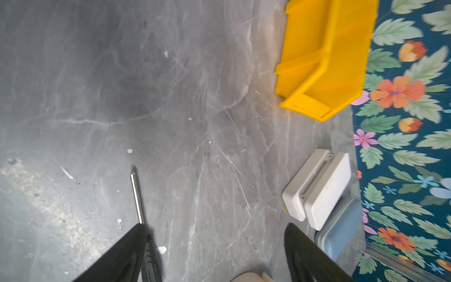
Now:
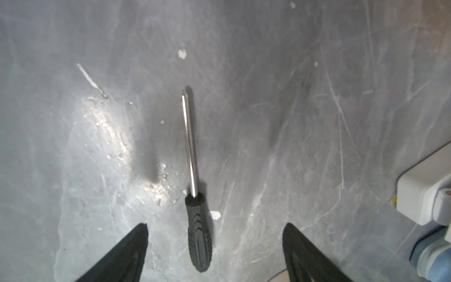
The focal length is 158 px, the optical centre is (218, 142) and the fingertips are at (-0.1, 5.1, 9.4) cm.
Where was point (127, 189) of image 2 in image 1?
[90, 244]
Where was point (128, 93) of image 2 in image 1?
[94, 178]
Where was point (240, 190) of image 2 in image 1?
[178, 226]
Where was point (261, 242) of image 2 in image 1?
[202, 264]
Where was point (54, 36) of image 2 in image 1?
[47, 154]
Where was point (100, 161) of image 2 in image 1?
[70, 227]
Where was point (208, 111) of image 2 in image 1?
[149, 178]
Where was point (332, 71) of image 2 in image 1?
[220, 144]
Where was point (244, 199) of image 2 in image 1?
[182, 232]
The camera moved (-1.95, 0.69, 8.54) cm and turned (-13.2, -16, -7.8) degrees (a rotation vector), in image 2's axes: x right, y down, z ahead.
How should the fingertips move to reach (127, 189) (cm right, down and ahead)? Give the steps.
Same point in image 1: (90, 244)
Lens distortion: small
Without the rotation = (90, 244) rotated by (13.2, 16, 7.8) degrees = (151, 176)
Disparity in x = 151 - 127 = 24 px
Pixels from centre = 151 - 218 = -67 px
Depth = (focal length * move right - pixels from centre * move ahead) / disparity = (158 * (-1.95) - (-67) * 8.54) / 24 = (-308.1 - (-572.18)) / 24 = 264.08 / 24 = 11.0 cm
Right of the camera ~ -6.3 cm
Down from the camera ~ 3.1 cm
Offset = (right, down, depth) - fingertips = (-6.3, 3.1, 11.0) - (-0.1, 5.1, 9.4) = (-6.2, -2.0, 1.6) cm
Between the fingers? no
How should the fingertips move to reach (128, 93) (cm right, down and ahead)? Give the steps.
Same point in image 1: (94, 178)
Lens distortion: small, but non-square pixels can throw off triangulation
Depth ~ 9.0 cm
Right of the camera ~ -5.1 cm
Down from the camera ~ -2.6 cm
Offset = (right, down, depth) - fingertips = (-5.1, -2.6, 9.0) - (-0.1, 5.1, 9.4) = (-5.0, -7.7, -0.4) cm
Between the fingers? no
